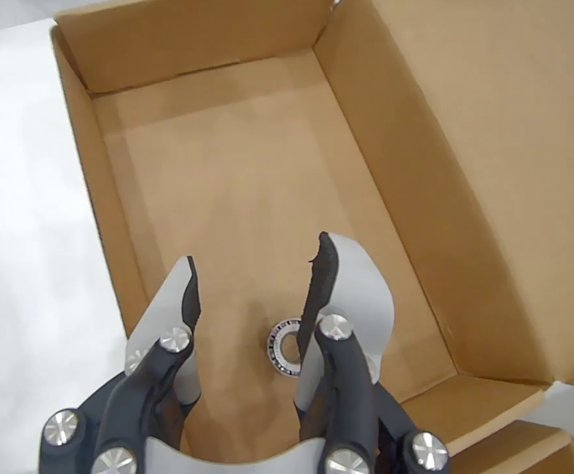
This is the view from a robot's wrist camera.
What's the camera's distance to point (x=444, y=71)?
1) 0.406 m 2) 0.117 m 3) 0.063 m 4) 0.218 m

4

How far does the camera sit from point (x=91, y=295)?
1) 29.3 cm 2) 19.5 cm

2

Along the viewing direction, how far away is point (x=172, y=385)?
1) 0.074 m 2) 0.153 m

1

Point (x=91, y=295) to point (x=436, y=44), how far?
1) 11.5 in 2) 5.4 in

1

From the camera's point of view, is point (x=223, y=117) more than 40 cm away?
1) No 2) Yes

1

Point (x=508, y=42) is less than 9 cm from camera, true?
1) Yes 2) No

2

